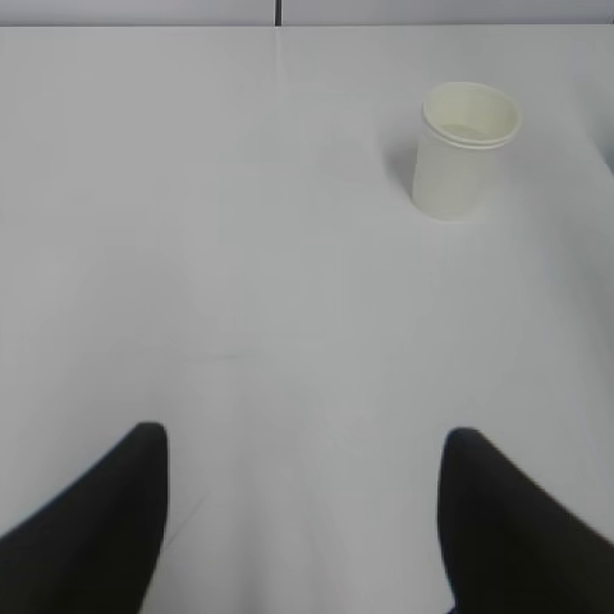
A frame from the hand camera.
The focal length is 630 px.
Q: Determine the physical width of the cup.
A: Around 0.06 m, I'd say.
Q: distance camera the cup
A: Maybe 0.48 m.
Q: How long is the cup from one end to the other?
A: Around 0.10 m, longest side.
